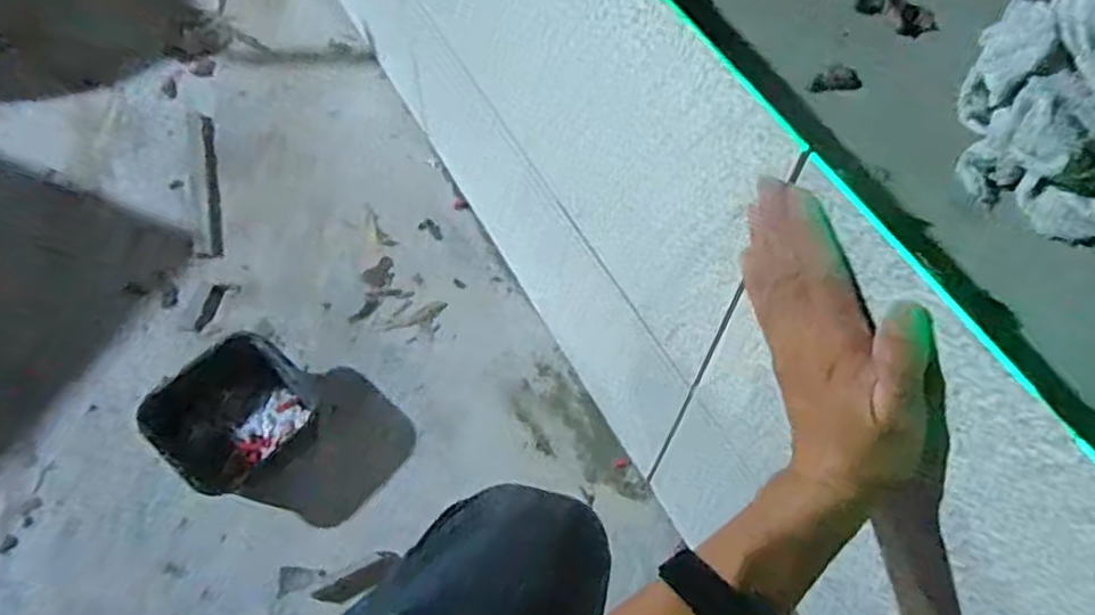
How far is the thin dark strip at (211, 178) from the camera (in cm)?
100.8
